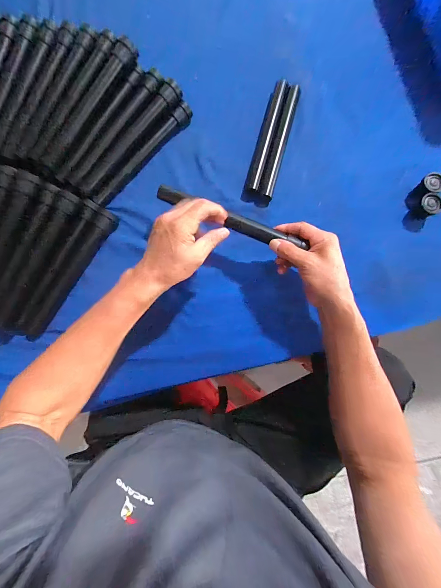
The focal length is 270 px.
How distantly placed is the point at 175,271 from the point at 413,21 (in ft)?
2.210

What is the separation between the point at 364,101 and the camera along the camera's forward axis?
0.520 m

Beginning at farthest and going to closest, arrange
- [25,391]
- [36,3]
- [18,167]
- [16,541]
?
[36,3]
[18,167]
[25,391]
[16,541]

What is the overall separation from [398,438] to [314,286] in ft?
0.687

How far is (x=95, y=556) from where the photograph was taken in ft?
0.611

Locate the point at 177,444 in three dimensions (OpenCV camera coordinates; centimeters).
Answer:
(-6.1, 21.5, 38.3)

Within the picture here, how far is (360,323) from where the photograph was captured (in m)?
0.352

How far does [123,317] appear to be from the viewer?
0.339 meters

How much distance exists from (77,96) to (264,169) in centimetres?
34.0

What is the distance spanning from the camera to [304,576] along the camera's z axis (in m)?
0.210

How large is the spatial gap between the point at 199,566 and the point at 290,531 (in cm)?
9.5

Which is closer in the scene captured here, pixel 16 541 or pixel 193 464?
pixel 16 541

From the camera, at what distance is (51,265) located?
1.503ft

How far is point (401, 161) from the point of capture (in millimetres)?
490

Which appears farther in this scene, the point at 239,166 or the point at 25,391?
the point at 239,166

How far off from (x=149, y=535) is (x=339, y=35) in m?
0.807

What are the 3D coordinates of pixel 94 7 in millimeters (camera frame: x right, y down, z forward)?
(-269, -613, 566)

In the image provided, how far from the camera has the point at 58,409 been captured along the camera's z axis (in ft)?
1.050

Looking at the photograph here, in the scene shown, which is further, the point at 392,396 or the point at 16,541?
the point at 392,396

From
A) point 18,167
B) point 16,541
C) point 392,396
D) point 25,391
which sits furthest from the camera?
point 18,167

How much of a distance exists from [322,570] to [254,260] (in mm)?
395

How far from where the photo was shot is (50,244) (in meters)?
0.452

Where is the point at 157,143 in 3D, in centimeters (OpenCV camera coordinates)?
(-11.7, -28.0, 49.4)
